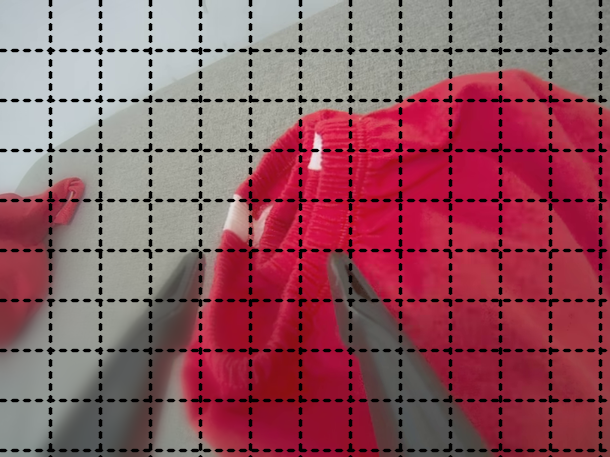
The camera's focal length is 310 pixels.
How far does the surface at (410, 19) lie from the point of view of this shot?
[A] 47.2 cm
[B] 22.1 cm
[B]

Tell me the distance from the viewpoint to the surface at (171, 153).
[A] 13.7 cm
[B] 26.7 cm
[B]

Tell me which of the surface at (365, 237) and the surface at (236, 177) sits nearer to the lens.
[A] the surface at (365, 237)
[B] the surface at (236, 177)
[A]

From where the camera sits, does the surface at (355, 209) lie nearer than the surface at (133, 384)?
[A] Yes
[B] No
[B]

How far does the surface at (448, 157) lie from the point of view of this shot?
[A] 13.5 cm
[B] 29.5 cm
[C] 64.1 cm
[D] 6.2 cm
[A]

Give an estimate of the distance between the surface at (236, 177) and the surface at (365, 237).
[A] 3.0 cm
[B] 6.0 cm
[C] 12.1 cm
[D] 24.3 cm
[C]

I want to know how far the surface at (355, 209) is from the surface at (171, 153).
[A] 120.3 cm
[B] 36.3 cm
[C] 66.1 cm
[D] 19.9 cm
[D]

